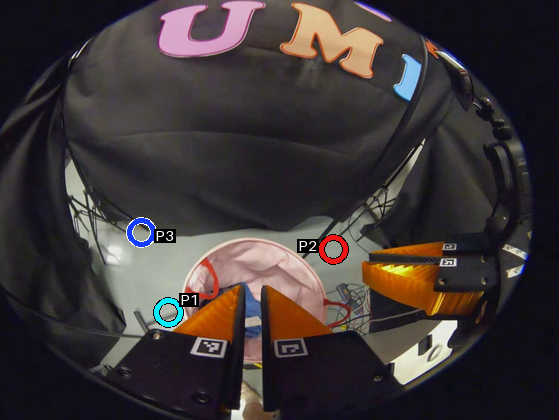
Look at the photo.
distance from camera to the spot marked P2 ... 44.4 inches
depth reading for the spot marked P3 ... 35.8 inches
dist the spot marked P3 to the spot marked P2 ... 47.7 inches
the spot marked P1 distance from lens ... 26.7 inches
